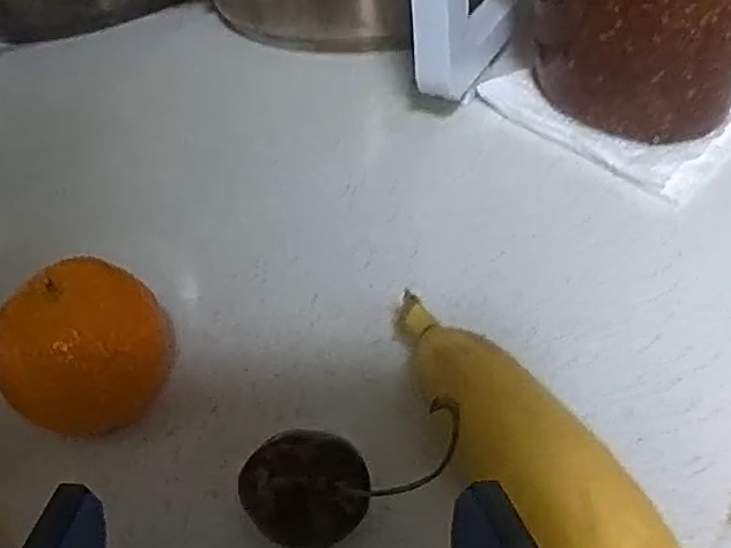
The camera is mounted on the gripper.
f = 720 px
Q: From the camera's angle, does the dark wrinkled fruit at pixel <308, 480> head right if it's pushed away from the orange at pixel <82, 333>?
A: yes
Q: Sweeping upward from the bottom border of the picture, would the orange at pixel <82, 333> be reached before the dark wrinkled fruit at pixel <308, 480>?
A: no
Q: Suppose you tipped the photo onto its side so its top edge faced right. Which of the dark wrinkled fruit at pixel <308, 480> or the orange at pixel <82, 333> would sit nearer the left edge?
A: the dark wrinkled fruit
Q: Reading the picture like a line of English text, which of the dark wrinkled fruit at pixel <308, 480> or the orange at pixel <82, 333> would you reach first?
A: the orange
